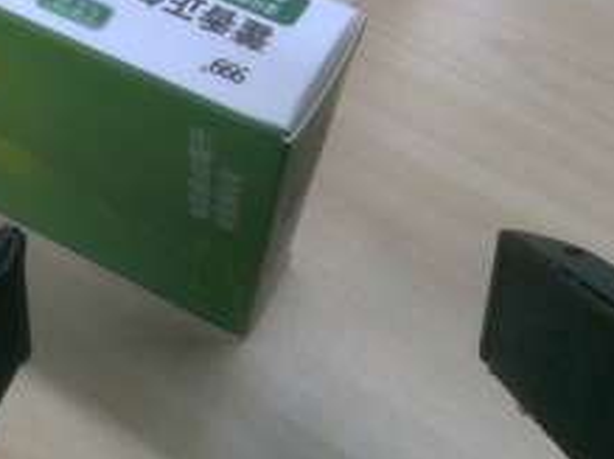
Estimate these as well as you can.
camera distance the point at 405,306 minus the point at 231,158 (centimetres): 8.8
